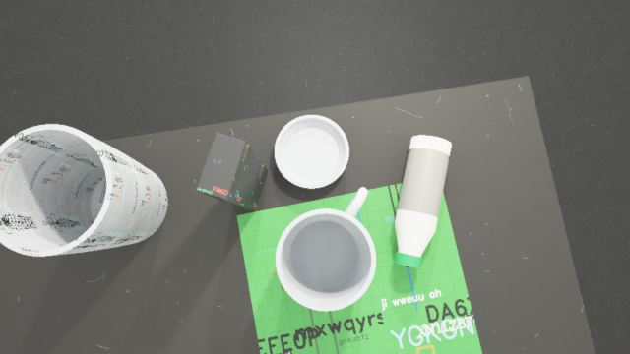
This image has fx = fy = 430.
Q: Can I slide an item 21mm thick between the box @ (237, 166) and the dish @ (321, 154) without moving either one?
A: no
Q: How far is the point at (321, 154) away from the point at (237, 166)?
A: 179mm
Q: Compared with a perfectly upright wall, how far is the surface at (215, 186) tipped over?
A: 90°
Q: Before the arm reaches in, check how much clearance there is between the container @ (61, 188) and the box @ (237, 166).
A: 72mm
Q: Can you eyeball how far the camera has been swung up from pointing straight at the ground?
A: 8°
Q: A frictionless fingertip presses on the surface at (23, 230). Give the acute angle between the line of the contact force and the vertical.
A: 88°
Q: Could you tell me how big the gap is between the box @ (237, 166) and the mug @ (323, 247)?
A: 51mm
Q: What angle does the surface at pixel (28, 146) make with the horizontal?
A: 89°
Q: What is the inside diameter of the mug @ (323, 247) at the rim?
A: 85mm
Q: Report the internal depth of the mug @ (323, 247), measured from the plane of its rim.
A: 105mm
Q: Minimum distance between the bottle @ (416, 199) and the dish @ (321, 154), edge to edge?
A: 68mm
